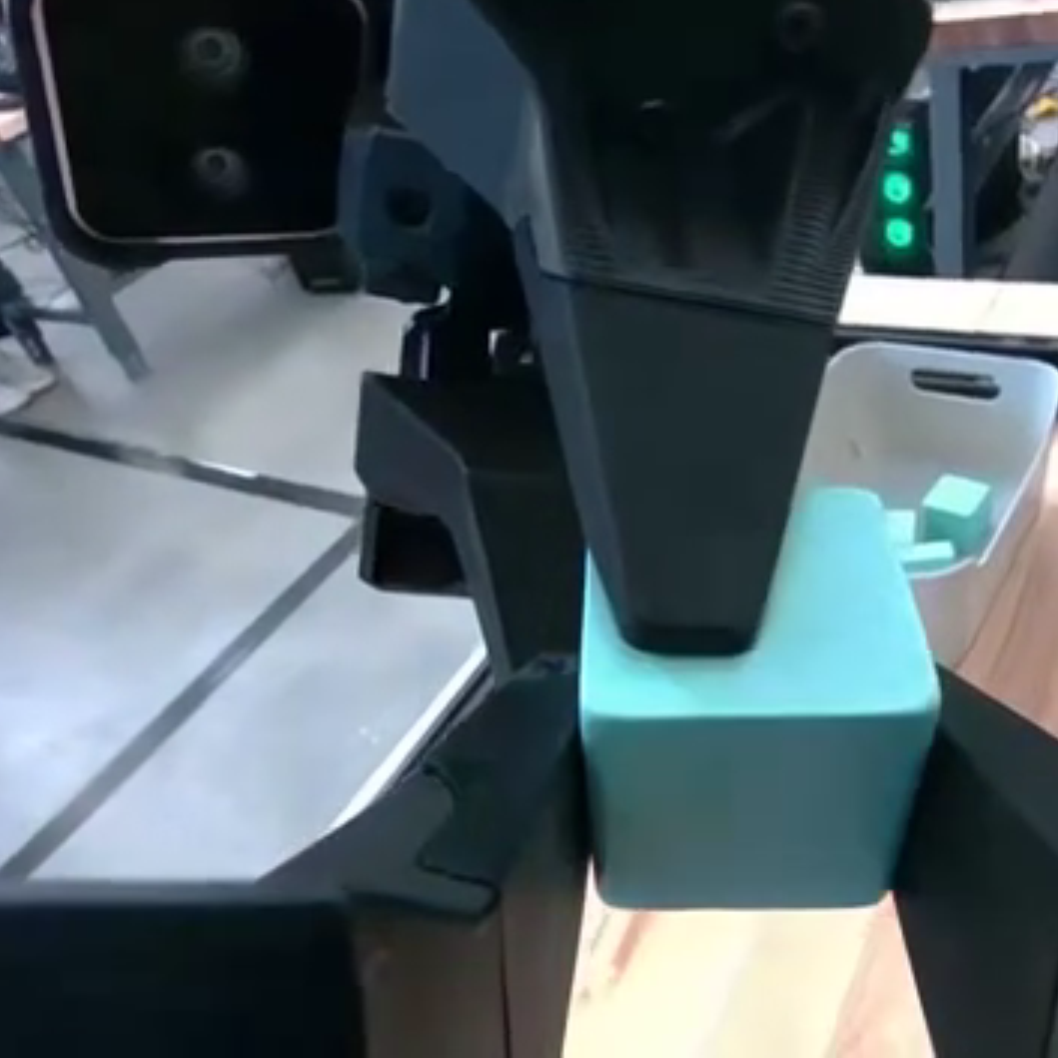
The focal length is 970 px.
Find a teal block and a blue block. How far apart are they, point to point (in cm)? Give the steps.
Teal block: at (954, 508), depth: about 56.0 cm
Blue block: at (753, 753), depth: about 8.4 cm
Offset across the image: about 17.2 cm
Depth offset = 56.0 - 8.4 = 47.6 cm
Total distance = sqrt(offset across the image^2 + depth offset^2) = sqrt(17.2^2 + 47.6^2) = 50.6 cm
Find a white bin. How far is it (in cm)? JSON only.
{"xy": [900, 433], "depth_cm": 63.5}
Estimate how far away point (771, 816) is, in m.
0.088
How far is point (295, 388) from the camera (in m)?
2.997
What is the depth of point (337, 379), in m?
2.979
